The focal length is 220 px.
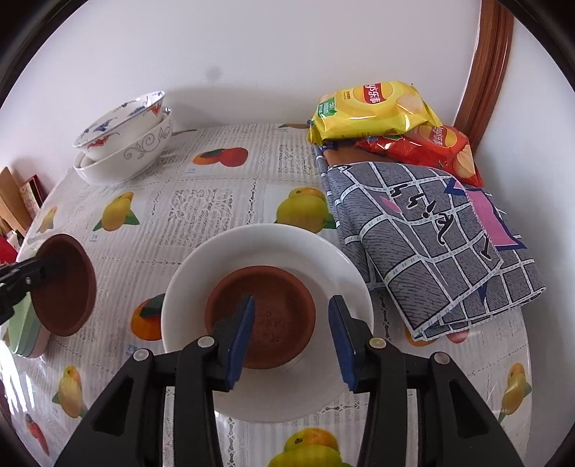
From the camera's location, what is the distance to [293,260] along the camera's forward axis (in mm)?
155

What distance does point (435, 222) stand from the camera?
0.196m

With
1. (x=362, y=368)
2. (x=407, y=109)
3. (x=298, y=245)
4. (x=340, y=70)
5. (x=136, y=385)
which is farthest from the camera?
(x=340, y=70)

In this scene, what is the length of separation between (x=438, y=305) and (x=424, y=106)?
0.854 ft

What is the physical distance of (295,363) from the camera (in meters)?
0.126

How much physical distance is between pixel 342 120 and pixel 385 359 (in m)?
0.283

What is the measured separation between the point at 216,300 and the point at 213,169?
21.4 cm

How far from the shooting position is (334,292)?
140mm

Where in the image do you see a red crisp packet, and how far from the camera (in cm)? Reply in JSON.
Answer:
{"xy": [427, 147], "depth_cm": 25.0}

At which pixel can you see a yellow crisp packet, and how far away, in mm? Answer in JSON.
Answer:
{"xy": [374, 108], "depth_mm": 240}

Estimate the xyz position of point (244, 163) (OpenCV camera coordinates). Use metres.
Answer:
(-0.065, -0.112, 0.288)

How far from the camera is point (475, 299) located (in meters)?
0.159

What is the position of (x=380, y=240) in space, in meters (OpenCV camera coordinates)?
(0.064, -0.003, 0.153)

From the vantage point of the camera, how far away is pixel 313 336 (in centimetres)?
13.6

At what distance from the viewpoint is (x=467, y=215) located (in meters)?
0.197

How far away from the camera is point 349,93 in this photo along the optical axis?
266 millimetres

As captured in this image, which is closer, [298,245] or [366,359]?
[366,359]

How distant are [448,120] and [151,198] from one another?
60.1 centimetres

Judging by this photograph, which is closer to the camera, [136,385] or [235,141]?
[136,385]

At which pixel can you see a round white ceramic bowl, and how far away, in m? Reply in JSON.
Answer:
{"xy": [201, 266], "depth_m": 0.136}

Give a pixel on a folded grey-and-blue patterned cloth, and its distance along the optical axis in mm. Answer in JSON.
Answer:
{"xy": [424, 244], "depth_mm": 175}
